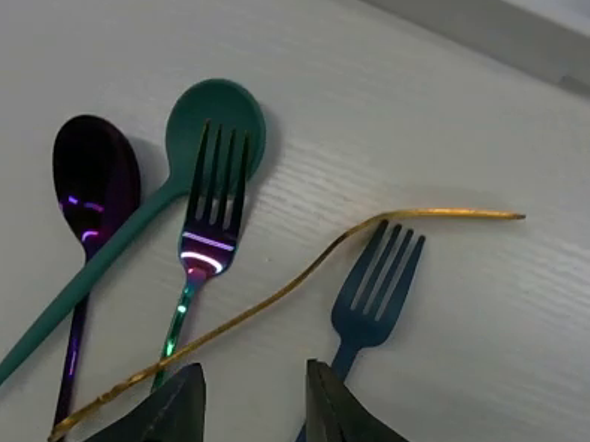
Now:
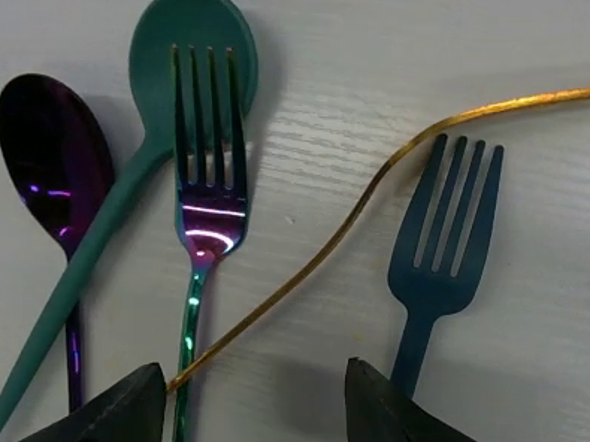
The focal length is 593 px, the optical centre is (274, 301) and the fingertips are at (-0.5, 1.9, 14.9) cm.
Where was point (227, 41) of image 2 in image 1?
[246, 124]
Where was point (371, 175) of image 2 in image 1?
[332, 239]
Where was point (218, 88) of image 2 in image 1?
[233, 156]
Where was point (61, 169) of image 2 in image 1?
[103, 191]
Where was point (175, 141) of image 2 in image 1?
[191, 185]
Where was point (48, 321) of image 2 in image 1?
[60, 305]
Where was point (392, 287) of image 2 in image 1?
[333, 321]
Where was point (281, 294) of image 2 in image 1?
[250, 313]
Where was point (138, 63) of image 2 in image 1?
[174, 123]
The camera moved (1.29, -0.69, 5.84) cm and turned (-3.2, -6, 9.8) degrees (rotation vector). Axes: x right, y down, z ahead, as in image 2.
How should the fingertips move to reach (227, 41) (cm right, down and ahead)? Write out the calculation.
Same point in image 1: (246, 124)
Lens distortion: small
Without the rotation = (246, 124) rotated by (3.2, 6, -9.8) degrees = (275, 90)
Disparity in y = 90 - 41 = 49 px
Pixels from centre = 90 - 301 = -211 px
Depth = (focal length × move down - pixels from centre × move ahead) / disparity = (593 × (-0.69) - (-211) × 5.84) / 49 = (-409.17 - (-1232.24)) / 49 = 823.07 / 49 = 16.8 cm
Right of the camera = (x - centre x) × depth / focal length = (227 - 274) × 16.8 / 593 = -1.3 cm
Down from the camera = (y - centre y) × depth / focal length = (41 - 301) × 16.8 / 593 = -7.4 cm
Offset = (right, down, depth) - fingertips = (-1.3, -7.4, 16.8) - (-0.5, 1.9, 14.9) = (-0.8, -9.3, 1.9) cm
Is that point where the fingertips would close? no
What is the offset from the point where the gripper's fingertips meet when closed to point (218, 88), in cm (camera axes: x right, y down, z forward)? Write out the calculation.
Same point in image 1: (233, 156)
Lens distortion: small
Without the rotation = (233, 156) rotated by (3.2, 6, -9.8) degrees = (268, 125)
Disparity in x = 268 - 218 = 50 px
Pixels from centre = 268 - 274 = -6 px
Depth = (focal length × move right - pixels from centre × move ahead) / disparity = (593 × 1.29 - (-6) × 5.84) / 50 = (764.97 - (-35.04)) / 50 = 800.01 / 50 = 16.0 cm
Right of the camera = (x - centre x) × depth / focal length = (218 - 274) × 16.0 / 593 = -1.5 cm
Down from the camera = (y - centre y) × depth / focal length = (88 - 301) × 16.0 / 593 = -5.7 cm
Offset = (right, down, depth) - fingertips = (-1.5, -5.7, 16.0) - (-0.5, 1.9, 14.9) = (-1.0, -7.6, 1.1) cm
Is that point where the fingertips would close? no
